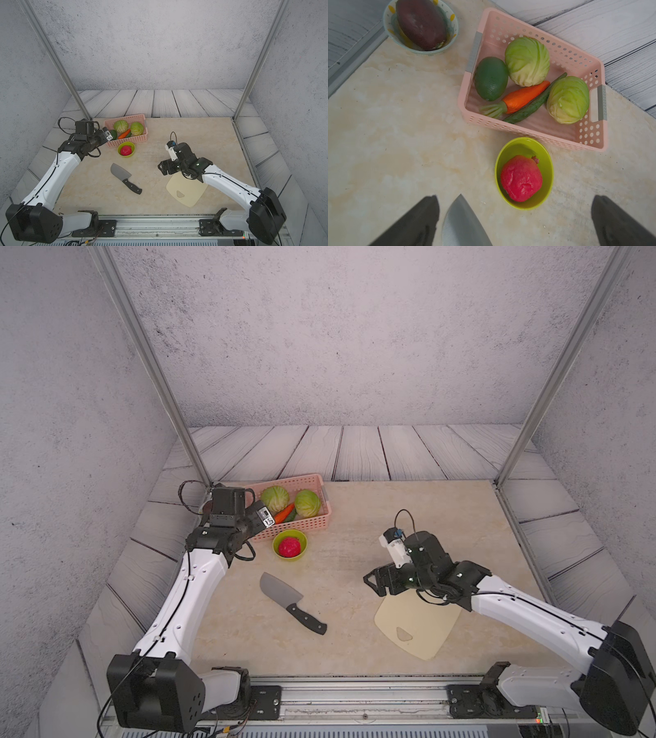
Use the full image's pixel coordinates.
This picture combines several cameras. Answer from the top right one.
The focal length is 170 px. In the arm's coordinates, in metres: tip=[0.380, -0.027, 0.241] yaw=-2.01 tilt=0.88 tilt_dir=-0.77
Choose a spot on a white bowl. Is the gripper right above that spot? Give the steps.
White bowl: pixel (388, 14)
Spot straight below the gripper: (462, 179)
Gap right in the image ≈ -0.150 m
Gap up in the image ≈ 0.244 m
Image right, in the arm's axes = (cos(yaw), sin(yaw)) = (cos(-2.01), sin(-2.01)) = (-0.425, -0.905)
Image up, in the arm's axes = (-sin(yaw), cos(yaw)) = (0.905, -0.425)
Move = gap right × image right + gap up × image up = -0.150 × (-0.425, -0.905) + 0.244 × (0.905, -0.425) = (0.285, 0.032) m
Target = tip + move = (0.380, -0.027) + (0.285, 0.032) = (0.665, 0.005) m
Distance to move = √(0.285² + 0.032²) = 0.287 m
Lined up (within 0.02 m)? 0.287 ≥ 0.02, so no
